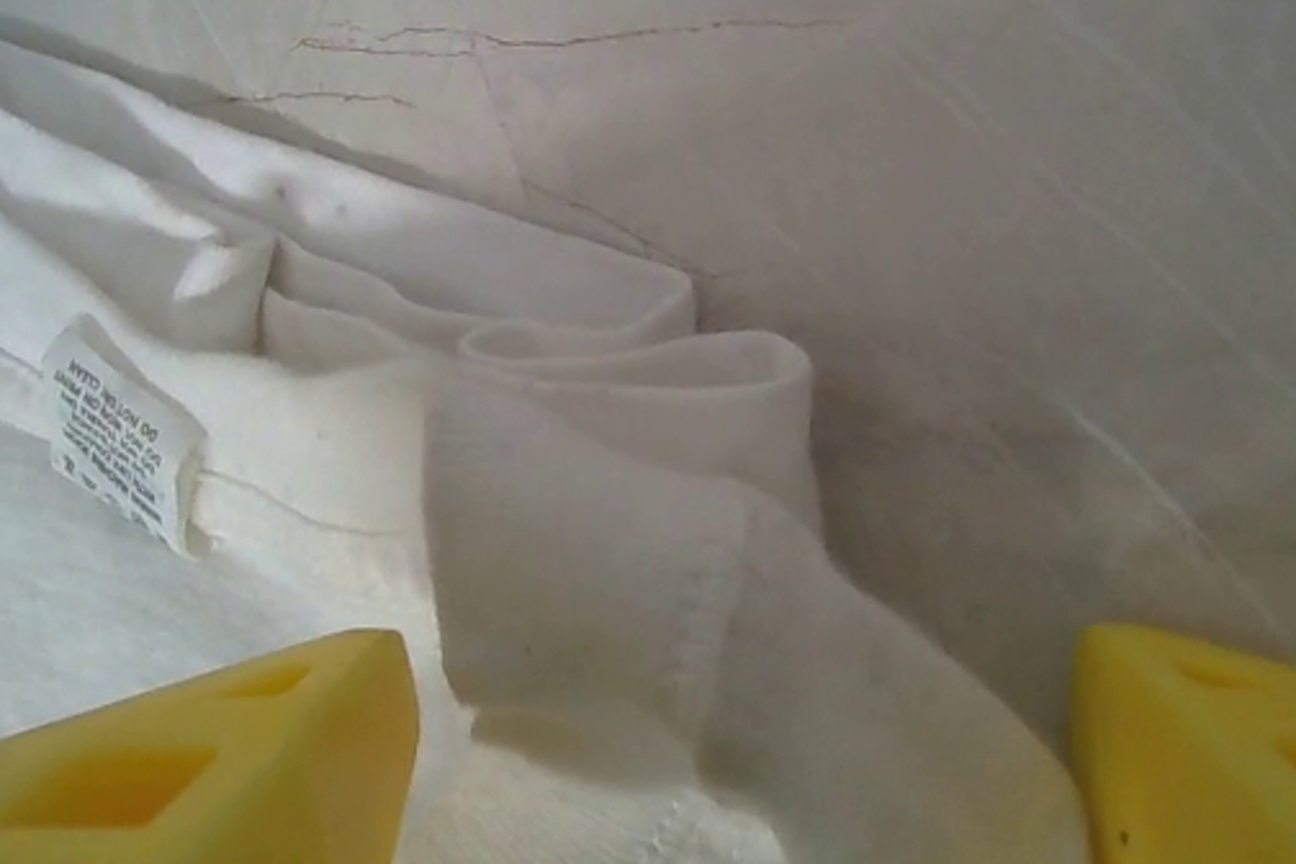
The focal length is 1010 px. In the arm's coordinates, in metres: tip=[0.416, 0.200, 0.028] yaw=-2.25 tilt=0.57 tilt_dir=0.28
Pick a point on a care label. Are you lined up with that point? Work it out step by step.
Care label: pixel (124, 438)
Where the gripper would land: (737, 680)
Gap right in the image ≈ -0.090 m
Gap up in the image ≈ 0.013 m
Image right, in the arm's axes = (cos(yaw), sin(yaw)) = (cos(-2.25), sin(-2.25)) = (-0.628, -0.778)
Image up, in the arm's axes = (-sin(yaw), cos(yaw)) = (0.778, -0.628)
Move = gap right · image right + gap up · image up = -0.090 · (-0.628, -0.778) + 0.013 · (0.778, -0.628) = (0.067, 0.062) m
Goal = tip + move = (0.416, 0.200) + (0.067, 0.062) = (0.483, 0.262) m
Distance to move = √(0.067² + 0.062²) = 0.091 m
Lined up (within 0.02 m)? 0.091 ≥ 0.02, so no
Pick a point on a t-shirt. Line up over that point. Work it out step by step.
T-shirt: pixel (325, 495)
Where the gripper would land: (737, 680)
Gap right in the image ≈ -0.054 m
Gap up in the image ≈ 0.010 m
Image right, in the arm's axes = (cos(yaw), sin(yaw)) = (cos(-2.25), sin(-2.25)) = (-0.628, -0.778)
Image up, in the arm's axes = (-sin(yaw), cos(yaw)) = (0.778, -0.628)
Move = gap right · image right + gap up · image up = -0.054 · (-0.628, -0.778) + 0.010 · (0.778, -0.628) = (0.042, 0.036) m
Goal = tip + move = (0.416, 0.200) + (0.042, 0.036) = (0.458, 0.236) m
Distance to move = √(0.042² + 0.036²) = 0.055 m
Lined up to begin with (within 0.02 m)? 0.055 ≥ 0.02, so no
